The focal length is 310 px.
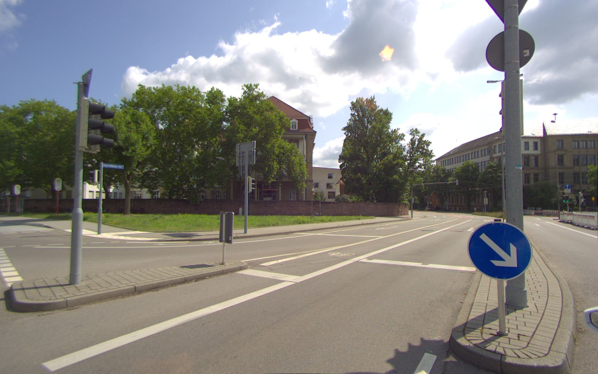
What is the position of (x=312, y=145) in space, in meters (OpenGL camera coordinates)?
(2.62, 10.19, -73.80)

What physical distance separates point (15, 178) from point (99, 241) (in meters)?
49.1

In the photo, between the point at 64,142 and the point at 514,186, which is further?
the point at 514,186

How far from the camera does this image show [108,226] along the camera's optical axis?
56.9ft

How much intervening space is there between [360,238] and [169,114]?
35964 mm

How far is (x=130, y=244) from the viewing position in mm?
11642

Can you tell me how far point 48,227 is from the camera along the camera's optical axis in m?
16.3

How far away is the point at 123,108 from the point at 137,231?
20453 millimetres

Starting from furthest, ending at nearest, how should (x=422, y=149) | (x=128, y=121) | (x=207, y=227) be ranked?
(x=422, y=149)
(x=128, y=121)
(x=207, y=227)

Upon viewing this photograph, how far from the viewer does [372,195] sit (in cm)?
6015

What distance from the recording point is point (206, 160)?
42.0 m

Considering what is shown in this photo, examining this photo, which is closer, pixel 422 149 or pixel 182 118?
pixel 182 118

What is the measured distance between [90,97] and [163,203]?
45.3 m

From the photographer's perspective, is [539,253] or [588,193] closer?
[539,253]

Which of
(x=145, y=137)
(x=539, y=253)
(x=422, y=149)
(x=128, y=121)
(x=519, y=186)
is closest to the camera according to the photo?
(x=539, y=253)

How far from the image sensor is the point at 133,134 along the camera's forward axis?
1104 inches

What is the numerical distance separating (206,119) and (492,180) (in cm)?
6824

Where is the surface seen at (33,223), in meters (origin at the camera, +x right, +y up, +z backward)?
(-16.61, -2.07, -19.02)

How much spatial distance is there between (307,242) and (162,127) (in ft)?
124

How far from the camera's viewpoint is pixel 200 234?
15.1 metres

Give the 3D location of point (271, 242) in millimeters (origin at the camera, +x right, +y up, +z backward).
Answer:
(-1259, -2146, -12930)

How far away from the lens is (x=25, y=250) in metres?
9.32

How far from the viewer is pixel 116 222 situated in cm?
1918
